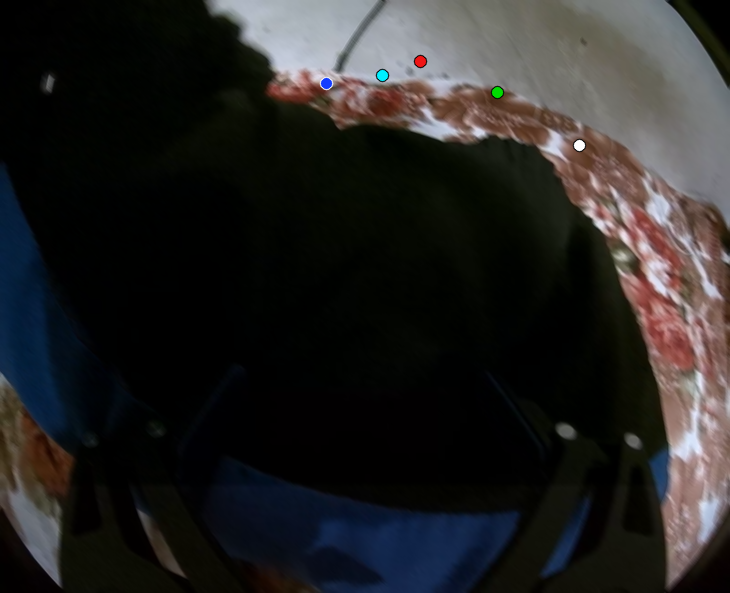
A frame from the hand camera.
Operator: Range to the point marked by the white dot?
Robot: It's about 0.315 m away.
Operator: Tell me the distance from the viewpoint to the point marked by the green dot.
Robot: Around 0.360 m.
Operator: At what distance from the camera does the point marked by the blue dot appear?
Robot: Roughly 0.394 m from the viewpoint.
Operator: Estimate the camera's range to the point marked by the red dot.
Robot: It's roughly 0.375 m from the lens.
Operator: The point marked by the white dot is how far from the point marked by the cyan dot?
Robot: That's roughly 0.383 m.
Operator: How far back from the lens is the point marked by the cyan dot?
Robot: 0.412 m, roughly.
